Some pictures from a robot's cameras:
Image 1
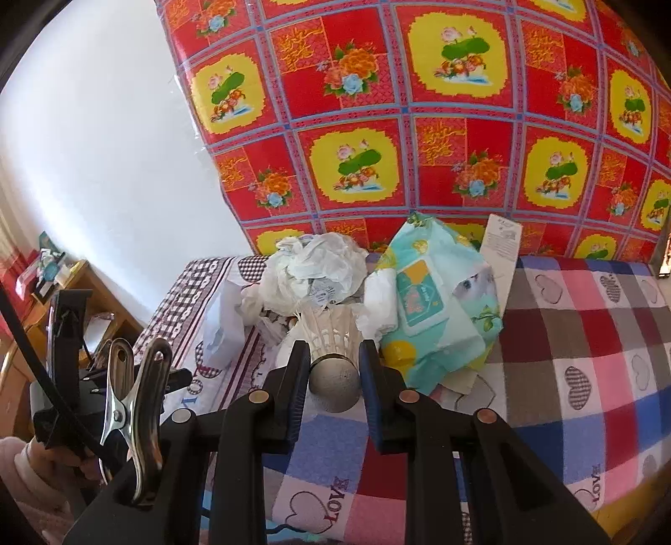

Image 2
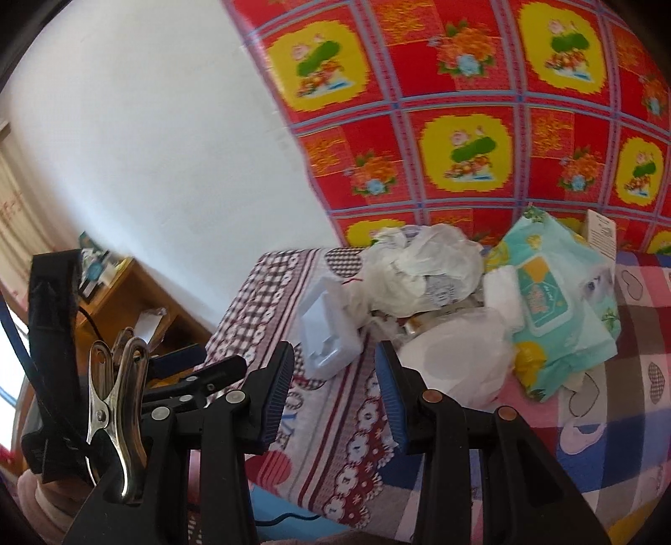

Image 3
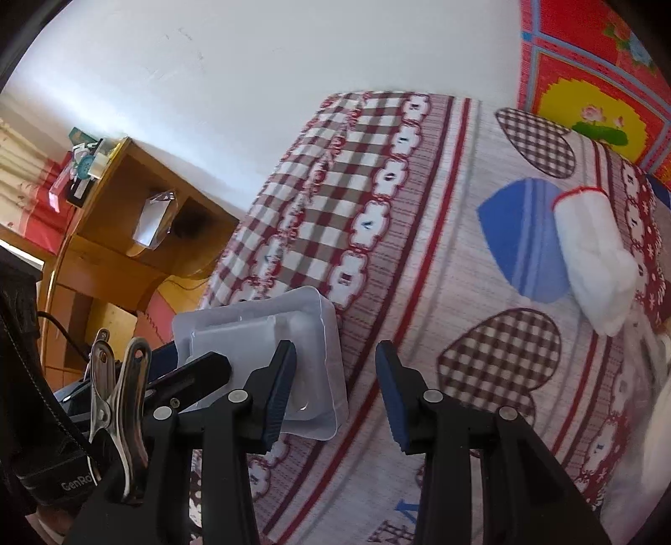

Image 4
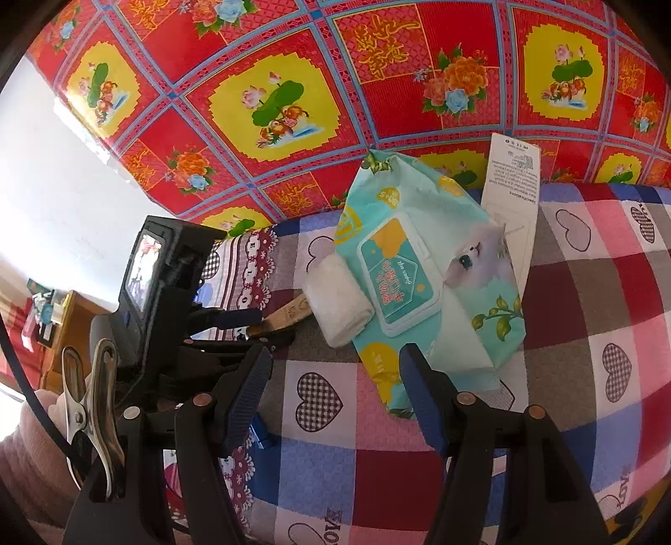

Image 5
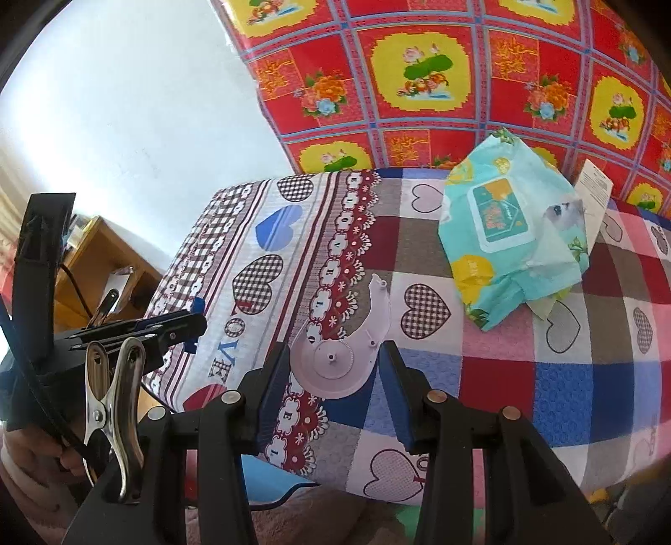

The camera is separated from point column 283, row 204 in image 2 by 424 mm.
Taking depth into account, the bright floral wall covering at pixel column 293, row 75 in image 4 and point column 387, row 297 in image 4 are 201 mm apart.
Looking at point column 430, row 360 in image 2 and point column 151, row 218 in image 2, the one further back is point column 151, row 218 in image 2.
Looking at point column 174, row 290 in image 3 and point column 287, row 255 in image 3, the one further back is point column 174, row 290 in image 3.
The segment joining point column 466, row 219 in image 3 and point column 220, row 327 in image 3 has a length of 158 mm.
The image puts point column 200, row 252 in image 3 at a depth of 1257 mm.
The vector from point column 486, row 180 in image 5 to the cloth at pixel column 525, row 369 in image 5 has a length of 205 mm.
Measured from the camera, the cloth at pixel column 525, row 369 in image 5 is 175 mm away.
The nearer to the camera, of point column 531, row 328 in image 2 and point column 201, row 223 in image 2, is point column 531, row 328 in image 2.
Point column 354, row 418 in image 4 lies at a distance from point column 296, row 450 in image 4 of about 67 mm.
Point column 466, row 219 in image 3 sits 140 mm from the camera.
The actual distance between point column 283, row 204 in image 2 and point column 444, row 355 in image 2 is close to 342 mm.
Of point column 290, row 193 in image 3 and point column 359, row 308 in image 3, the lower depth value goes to point column 359, row 308 in image 3.
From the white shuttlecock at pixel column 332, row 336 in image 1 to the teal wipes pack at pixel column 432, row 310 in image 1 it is 170 mm.
